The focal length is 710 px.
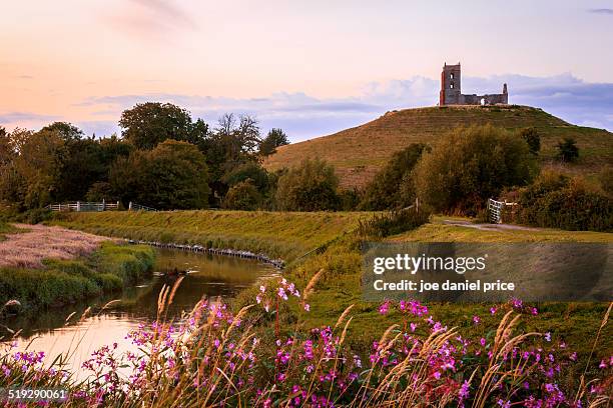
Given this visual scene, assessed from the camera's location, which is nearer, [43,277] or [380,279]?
[380,279]

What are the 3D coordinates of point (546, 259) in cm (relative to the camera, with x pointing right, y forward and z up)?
(592, 1758, -137)

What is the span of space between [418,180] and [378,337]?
33176 millimetres

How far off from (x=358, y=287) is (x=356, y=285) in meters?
0.21

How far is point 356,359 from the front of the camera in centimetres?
662

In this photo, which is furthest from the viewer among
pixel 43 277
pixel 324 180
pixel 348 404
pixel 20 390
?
pixel 324 180

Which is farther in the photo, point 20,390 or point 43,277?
point 43,277

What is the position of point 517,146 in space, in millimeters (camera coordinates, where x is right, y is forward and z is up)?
(12532, 42312, 3423)

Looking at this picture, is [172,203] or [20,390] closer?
[20,390]

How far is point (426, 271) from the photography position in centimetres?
1936

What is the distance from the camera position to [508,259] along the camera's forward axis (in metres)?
18.1

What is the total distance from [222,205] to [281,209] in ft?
46.1

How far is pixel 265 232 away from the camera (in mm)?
47344

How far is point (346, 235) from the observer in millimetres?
30766

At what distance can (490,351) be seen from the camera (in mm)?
7148

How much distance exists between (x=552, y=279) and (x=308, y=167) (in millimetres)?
46974

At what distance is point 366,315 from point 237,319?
11.3 m

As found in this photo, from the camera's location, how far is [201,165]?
260 feet

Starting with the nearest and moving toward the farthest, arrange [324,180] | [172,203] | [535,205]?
1. [535,205]
2. [324,180]
3. [172,203]

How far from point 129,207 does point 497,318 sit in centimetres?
6103

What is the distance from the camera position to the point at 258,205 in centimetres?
7150

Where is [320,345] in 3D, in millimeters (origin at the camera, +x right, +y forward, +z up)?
(118, 6191, -1233)

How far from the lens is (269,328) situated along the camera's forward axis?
12.8m
